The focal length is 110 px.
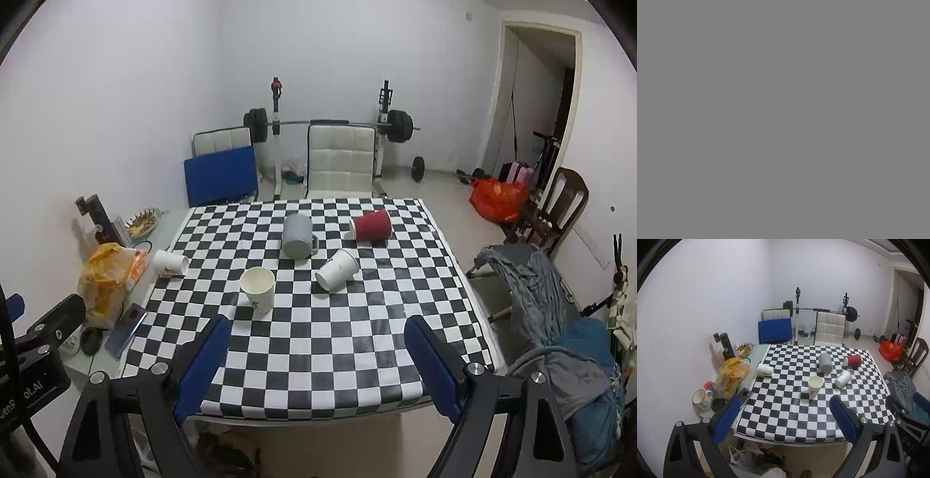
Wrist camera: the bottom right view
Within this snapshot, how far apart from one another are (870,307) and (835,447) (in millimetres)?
3113

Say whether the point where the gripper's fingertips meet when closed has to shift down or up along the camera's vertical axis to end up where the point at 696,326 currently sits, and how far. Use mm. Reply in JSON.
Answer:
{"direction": "up", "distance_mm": 253}

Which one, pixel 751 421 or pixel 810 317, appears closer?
pixel 751 421

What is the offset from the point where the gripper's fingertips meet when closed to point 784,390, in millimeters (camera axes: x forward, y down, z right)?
(489, 120, 5)

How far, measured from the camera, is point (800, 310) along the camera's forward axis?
2320 mm

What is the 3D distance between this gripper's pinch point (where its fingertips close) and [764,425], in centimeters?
43.5

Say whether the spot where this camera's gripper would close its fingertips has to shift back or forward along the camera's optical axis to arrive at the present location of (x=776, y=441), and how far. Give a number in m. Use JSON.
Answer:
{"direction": "forward", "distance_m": 0.295}

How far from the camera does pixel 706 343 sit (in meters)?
0.60

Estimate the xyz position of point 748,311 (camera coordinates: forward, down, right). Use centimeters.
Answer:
(116.7, -60.7, -41.0)

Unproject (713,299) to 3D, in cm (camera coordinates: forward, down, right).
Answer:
(57.2, -43.7, -49.3)

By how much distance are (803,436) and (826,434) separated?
0.11 m

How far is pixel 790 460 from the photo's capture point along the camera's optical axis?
0.83 metres

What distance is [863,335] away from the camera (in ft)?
8.35

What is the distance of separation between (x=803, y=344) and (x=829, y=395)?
1.90m

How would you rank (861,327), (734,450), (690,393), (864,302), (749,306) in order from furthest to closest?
(861,327) → (864,302) → (749,306) → (734,450) → (690,393)

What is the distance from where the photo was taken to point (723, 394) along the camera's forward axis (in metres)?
0.53

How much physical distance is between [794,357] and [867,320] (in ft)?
9.23

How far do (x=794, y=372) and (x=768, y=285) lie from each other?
192.7 centimetres

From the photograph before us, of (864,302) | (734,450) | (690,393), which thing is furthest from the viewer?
(864,302)

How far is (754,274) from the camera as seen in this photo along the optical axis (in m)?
1.09

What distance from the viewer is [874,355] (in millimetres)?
1982

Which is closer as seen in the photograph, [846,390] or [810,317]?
[846,390]

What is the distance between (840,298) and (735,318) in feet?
7.74

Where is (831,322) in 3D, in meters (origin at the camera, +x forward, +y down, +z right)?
(1.399, -0.572, 0.668)

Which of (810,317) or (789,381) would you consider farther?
(810,317)

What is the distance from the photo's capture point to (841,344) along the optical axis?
1.51 meters

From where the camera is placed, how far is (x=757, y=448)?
74.2cm
